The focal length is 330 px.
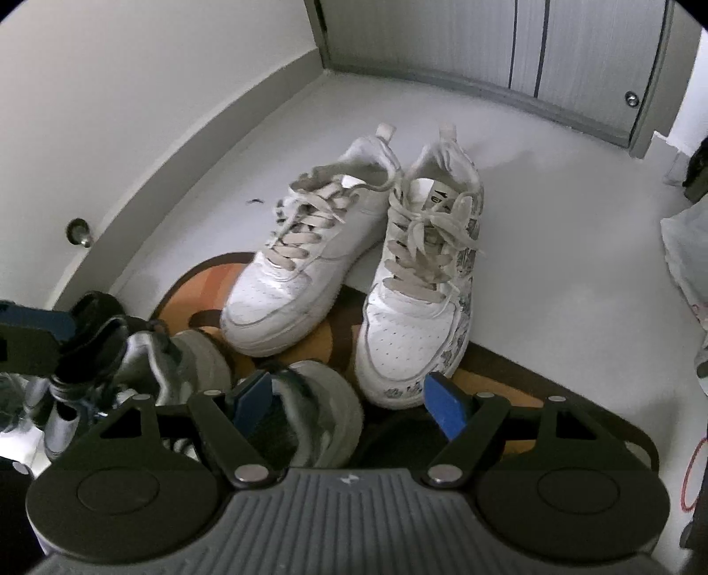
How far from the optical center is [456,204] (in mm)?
278

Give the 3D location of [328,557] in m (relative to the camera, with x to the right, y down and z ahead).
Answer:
(-0.003, 0.038, 0.037)

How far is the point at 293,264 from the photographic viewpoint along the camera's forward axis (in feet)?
1.012

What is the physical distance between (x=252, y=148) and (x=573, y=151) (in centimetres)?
58.2

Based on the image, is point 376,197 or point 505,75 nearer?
point 376,197

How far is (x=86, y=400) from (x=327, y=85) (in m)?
0.732

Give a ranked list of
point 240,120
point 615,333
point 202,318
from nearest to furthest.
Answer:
1. point 615,333
2. point 202,318
3. point 240,120

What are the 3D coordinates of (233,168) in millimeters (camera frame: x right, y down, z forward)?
(-206, -231, 530)

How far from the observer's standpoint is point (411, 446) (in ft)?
0.837

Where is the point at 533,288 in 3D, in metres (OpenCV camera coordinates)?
(0.211, -0.012, 0.337)

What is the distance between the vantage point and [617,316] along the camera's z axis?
300 millimetres

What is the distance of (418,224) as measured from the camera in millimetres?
259

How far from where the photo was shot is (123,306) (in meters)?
0.431

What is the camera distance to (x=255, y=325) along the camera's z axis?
30.6 cm

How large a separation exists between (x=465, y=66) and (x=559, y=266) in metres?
0.453

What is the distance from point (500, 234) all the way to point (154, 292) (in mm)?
485

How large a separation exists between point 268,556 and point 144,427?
48 mm

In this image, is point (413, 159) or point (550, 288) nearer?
point (550, 288)

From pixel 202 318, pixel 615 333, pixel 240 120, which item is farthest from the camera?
pixel 240 120

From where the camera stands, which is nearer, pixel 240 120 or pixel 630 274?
pixel 630 274

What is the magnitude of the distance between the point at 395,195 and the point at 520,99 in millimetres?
452

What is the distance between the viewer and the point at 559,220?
373 millimetres

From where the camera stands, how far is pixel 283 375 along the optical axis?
0.724ft
